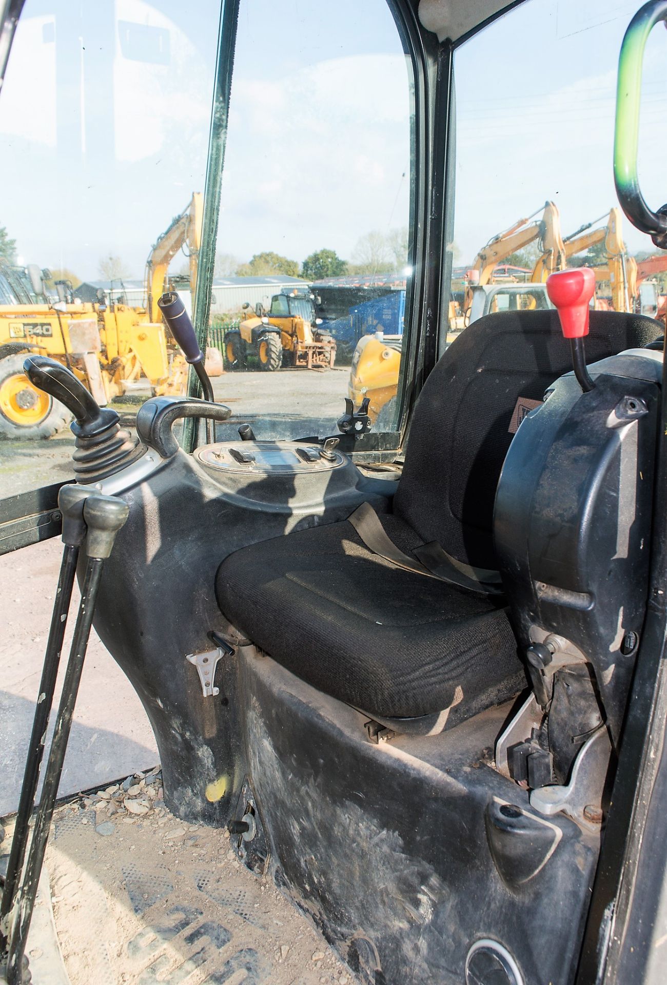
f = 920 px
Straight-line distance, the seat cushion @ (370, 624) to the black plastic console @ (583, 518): 0.4 m.
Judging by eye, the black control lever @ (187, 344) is 1.5 m from the camera.
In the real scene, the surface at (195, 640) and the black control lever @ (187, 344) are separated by 0.5 m, point to point.
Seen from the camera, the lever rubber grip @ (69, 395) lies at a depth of 1.3 m.
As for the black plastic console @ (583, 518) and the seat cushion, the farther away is the seat cushion.
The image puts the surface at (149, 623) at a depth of 1.5 m.
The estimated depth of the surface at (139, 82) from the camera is 1.8 m.
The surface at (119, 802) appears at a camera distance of 1.7 m.
